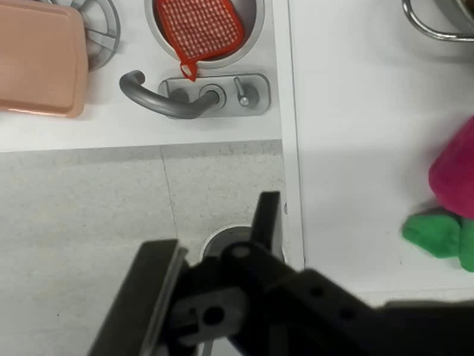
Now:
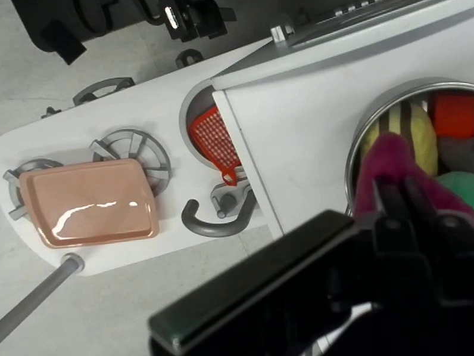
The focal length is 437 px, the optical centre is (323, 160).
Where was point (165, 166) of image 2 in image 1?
[114, 34]
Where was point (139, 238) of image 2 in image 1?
[53, 116]
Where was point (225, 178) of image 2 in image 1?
[183, 70]
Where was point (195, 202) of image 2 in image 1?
[142, 74]
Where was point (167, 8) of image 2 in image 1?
out of view
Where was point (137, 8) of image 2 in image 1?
out of view
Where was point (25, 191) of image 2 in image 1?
out of view
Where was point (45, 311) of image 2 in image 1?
out of view
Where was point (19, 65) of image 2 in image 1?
out of view
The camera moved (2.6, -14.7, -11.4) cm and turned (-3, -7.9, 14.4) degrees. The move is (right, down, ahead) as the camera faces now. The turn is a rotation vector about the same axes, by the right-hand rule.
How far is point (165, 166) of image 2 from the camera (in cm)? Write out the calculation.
Match in image 1: (114, 34)
Lens distortion: small
With the camera's turn undone = (114, 34) rotated by (3, 7.9, -14.4) degrees = (155, 64)
Disparity in y = 64 - 166 = -102 px
Pixels from centre = 64 - 160 = -96 px
Depth = (focal length * move down - pixels from centre * move ahead) / disparity = (437 * (-14.7) - (-96) * (-11.4)) / (-102) = (-6423.9 - 1094.4) / (-102) = -7518.3 / (-102) = 73.7 cm
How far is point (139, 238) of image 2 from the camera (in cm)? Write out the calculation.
Match in image 1: (53, 116)
Lens distortion: small
With the camera's turn undone = (53, 116) rotated by (3, 7.9, -14.4) degrees = (124, 154)
Disparity in y = 154 - 238 = -84 px
Pixels from centre = 154 - 160 = -6 px
Depth = (focal length * move down - pixels from centre * move ahead) / disparity = (437 * (-14.7) - (-6) * (-11.4)) / (-84) = (-6423.9 - 68.4) / (-84) = -6492.3 / (-84) = 77.3 cm
